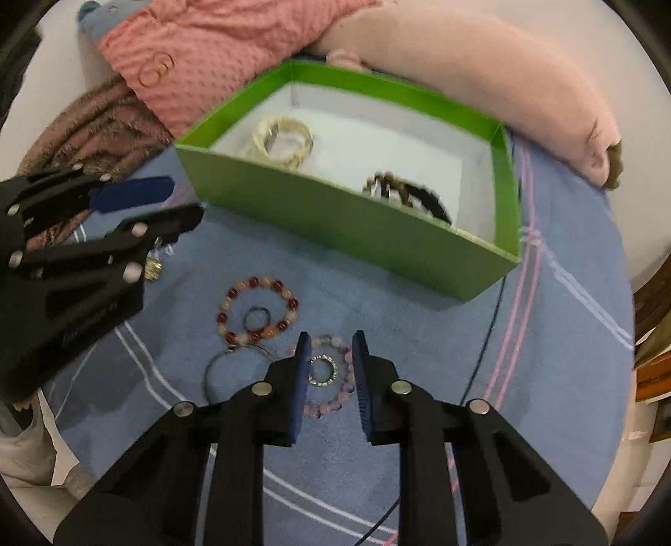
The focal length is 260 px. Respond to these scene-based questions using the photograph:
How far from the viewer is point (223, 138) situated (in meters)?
0.219

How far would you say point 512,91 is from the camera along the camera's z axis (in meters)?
0.258

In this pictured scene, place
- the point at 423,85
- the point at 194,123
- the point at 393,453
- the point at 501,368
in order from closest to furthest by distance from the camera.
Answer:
the point at 393,453 < the point at 501,368 < the point at 194,123 < the point at 423,85

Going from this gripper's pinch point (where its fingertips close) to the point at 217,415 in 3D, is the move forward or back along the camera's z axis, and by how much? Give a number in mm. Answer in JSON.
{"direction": "back", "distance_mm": 62}

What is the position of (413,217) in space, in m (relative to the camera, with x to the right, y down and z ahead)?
(0.048, -0.033, 0.142)

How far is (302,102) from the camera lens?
29.6cm

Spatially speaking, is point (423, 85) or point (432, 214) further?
point (423, 85)

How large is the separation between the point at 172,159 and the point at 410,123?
0.983 ft

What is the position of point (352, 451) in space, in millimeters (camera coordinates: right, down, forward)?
(15, 121, 147)

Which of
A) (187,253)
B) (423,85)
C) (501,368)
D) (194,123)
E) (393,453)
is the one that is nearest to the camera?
(393,453)

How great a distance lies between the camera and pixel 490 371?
0.171 metres

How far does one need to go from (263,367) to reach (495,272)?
172 millimetres

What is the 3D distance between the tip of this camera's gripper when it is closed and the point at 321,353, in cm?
5.1

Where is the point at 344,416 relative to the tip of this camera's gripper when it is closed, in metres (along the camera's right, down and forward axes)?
(0.007, 0.060, 0.029)

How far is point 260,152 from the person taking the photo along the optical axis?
222 mm

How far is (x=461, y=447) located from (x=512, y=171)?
0.711 ft

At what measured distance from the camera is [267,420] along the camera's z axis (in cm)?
6.5

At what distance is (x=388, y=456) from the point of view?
0.145 m

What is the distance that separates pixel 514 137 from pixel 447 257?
15.59 inches

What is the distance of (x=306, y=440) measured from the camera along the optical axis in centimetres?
14.9

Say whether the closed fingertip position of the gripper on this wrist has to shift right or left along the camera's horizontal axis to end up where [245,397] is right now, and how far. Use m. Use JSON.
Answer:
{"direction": "left", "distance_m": 0.028}

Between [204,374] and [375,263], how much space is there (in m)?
0.158

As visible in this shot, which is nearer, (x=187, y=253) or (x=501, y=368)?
(x=501, y=368)

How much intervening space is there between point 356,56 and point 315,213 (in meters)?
0.402

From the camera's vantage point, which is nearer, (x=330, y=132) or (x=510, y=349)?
(x=510, y=349)

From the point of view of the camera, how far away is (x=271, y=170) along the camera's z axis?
0.154 metres

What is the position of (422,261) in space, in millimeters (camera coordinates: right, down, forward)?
(64, -9, 175)
